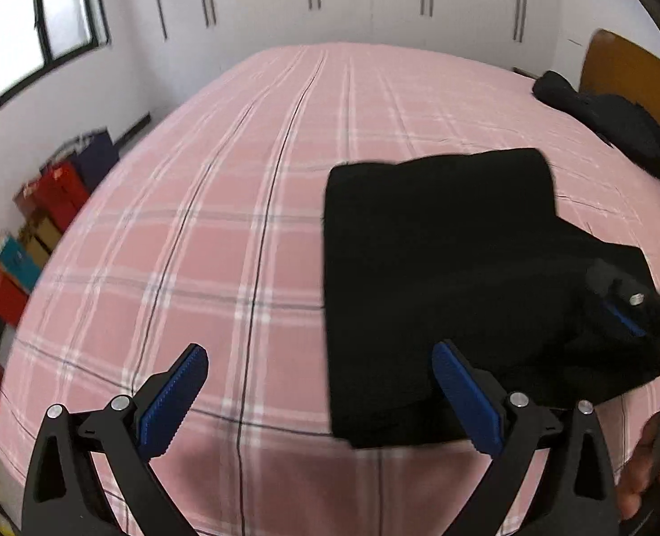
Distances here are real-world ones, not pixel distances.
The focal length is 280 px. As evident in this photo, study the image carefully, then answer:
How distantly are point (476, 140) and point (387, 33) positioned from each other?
187.6 cm

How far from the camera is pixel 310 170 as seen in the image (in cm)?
30.5

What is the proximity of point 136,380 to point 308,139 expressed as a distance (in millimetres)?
349

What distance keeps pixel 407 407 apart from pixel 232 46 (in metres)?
2.407

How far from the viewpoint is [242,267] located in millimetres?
222

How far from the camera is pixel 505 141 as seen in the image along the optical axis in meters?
0.386

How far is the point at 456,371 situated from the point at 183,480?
17.3cm

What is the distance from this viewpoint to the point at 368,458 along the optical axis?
0.443 feet

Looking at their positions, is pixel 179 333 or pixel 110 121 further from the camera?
pixel 110 121

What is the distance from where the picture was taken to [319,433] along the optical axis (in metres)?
0.146

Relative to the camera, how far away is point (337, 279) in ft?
0.675

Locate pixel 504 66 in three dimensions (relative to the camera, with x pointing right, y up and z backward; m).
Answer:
(1.515, 1.695, -1.500)

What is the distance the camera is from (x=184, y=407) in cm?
8.4

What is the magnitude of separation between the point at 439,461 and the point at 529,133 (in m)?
0.619

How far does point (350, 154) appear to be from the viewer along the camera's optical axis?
0.327 m

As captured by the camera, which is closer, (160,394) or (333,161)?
(160,394)

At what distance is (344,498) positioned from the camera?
0.119 metres

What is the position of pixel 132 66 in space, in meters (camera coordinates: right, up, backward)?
(-1.744, 1.787, -1.455)

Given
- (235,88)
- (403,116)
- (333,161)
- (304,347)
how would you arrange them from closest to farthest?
(304,347) → (333,161) → (403,116) → (235,88)

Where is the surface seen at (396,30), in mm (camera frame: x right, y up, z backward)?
(517, 1748, -1423)

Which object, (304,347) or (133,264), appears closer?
(304,347)

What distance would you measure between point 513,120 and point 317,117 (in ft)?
1.509

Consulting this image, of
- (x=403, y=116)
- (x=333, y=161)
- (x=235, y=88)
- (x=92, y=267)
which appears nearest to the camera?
(x=92, y=267)
